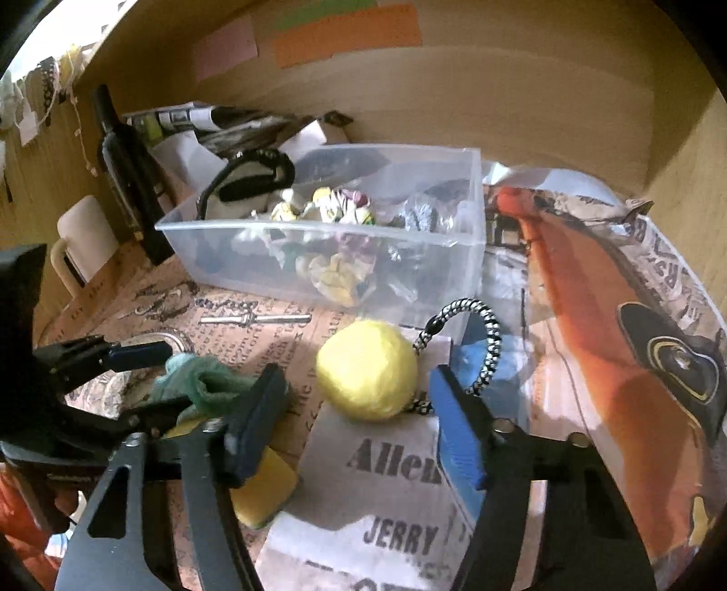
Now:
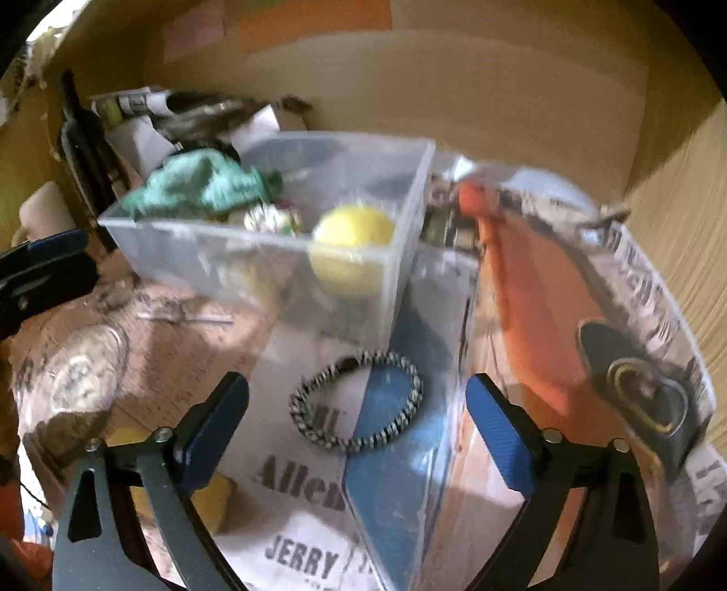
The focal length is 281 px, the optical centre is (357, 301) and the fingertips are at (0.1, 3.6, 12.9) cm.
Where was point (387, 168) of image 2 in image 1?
[432, 177]
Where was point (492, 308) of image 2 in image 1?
[544, 295]
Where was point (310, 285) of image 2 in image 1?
[388, 278]
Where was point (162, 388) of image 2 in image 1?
[238, 386]
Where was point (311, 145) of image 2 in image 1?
[357, 157]
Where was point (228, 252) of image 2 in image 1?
[306, 245]
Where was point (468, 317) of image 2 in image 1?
[524, 304]
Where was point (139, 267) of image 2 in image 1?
[198, 274]
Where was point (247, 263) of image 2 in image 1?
[326, 256]
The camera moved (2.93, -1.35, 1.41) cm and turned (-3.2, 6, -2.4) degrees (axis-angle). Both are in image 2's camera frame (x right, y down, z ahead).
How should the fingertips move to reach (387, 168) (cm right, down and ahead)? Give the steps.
In image 1: (432, 177)
Lens distortion: too large to triangulate
Depth ≈ 24.0 cm
Right of the camera ≈ 2.8 cm
Down from the camera ≈ -12.4 cm
Offset = (right, down, depth) - fingertips = (2.8, -12.4, 24.0) - (0.1, 3.6, 12.9) = (2.7, -16.0, 11.1) cm
Is that point where the fingertips would close? no
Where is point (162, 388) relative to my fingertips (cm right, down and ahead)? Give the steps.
In image 1: (238, 386)
Lens distortion: too large to triangulate
Depth ≈ 14.1 cm
Right of the camera ≈ -12.4 cm
Down from the camera ≈ 5.5 cm
Offset = (right, down, depth) - fingertips = (-12.4, 5.5, 14.1) - (0.1, 3.6, 12.9) = (-12.5, 1.9, 1.2) cm
Is that point where the fingertips would close? no
